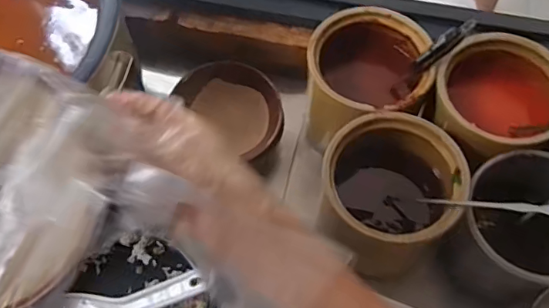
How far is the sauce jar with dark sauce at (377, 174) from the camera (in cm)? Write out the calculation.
Edges: (390, 111), (390, 277)
Physical size ≈ 20.5 cm
Size in the image = 277 - 111 = 166 px
Focal length ≈ 510 px
Depth = focal length × physical size / size in the image = 510 × 20.5 / 166 = 63.0 cm
